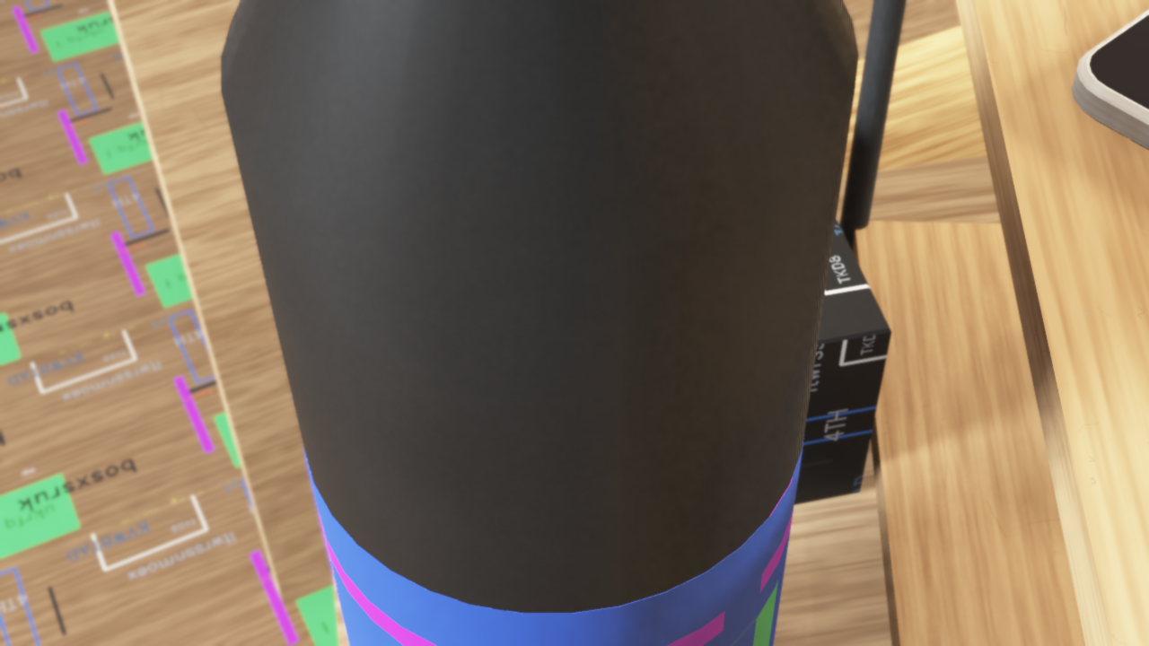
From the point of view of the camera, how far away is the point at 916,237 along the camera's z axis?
0.502m

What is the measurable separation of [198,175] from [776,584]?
637 mm

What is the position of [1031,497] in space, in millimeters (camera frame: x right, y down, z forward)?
(128, 49, 430)

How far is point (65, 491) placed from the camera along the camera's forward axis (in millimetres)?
1231

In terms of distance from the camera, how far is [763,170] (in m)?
0.190

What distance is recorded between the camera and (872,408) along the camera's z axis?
0.418 m

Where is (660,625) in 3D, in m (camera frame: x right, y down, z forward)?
(0.014, 0.049, 0.249)

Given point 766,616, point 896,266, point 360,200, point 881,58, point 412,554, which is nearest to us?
point 360,200

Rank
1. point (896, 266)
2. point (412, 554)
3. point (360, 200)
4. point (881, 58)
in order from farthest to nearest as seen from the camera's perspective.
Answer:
1. point (896, 266)
2. point (881, 58)
3. point (412, 554)
4. point (360, 200)

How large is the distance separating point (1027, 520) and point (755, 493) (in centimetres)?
21.0

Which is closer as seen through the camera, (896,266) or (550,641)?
(550,641)

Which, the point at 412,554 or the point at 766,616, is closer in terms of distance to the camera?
the point at 412,554

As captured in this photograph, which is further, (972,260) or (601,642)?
(972,260)

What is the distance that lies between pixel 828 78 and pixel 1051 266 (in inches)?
3.66

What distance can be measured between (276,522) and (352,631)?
823 millimetres

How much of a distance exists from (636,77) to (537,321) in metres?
0.033

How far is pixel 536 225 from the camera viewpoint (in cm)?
18.2

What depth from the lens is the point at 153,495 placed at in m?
1.227

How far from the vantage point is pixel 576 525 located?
0.224m

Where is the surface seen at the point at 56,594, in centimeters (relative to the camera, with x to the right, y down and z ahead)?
(-39.3, 20.6, 116.5)

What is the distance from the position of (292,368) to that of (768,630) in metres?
0.110

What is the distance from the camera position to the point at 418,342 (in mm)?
199

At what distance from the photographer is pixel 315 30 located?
18.6 cm
